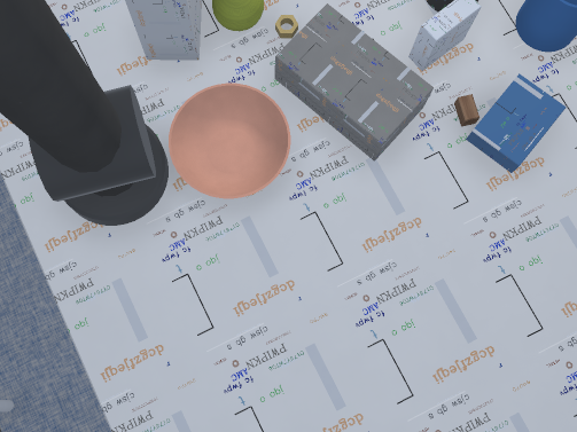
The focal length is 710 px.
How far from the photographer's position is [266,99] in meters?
0.848

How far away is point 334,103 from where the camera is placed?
0.824 m

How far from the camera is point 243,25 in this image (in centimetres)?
87.8

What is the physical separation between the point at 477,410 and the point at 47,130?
0.554 m

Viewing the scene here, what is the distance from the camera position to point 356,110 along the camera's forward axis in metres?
0.823

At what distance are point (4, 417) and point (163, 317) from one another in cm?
105.1

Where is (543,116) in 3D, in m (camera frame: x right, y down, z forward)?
(0.302, -0.119, 0.862)

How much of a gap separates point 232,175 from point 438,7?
338mm

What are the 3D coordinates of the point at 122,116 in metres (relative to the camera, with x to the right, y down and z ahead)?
(-0.169, -0.101, 0.715)

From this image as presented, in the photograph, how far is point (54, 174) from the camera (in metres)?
0.714

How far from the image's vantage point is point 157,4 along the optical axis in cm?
77.2

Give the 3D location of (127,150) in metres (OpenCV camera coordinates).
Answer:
(-0.164, -0.067, 0.717)

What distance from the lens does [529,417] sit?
80.4 centimetres

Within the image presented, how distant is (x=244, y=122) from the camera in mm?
876

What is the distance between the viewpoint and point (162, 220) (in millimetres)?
849
